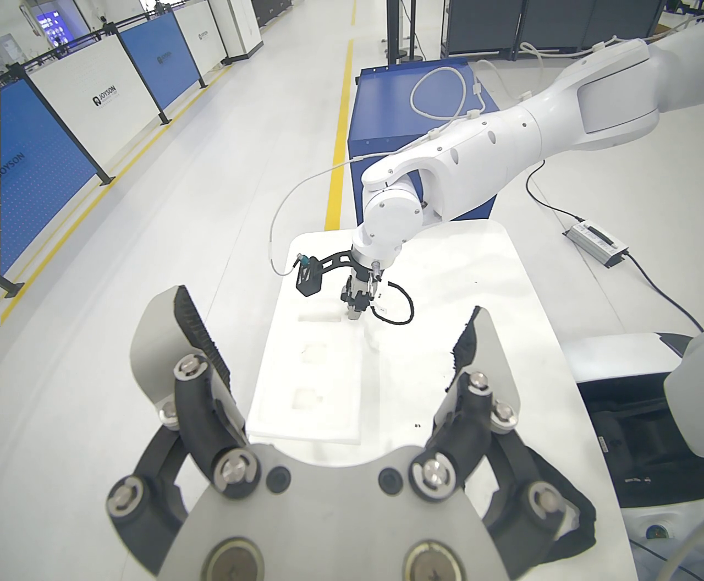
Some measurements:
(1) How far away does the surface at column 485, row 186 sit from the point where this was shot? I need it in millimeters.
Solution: ~322 millimeters
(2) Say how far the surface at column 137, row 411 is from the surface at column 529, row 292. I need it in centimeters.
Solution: ~159.4 centimeters
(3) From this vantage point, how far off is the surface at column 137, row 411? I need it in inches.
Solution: ~46.7 inches
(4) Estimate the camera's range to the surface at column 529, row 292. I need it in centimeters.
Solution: ~57.1 centimeters
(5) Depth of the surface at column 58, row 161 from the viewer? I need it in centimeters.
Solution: ~219.8 centimeters
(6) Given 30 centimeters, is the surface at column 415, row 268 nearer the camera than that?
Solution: no
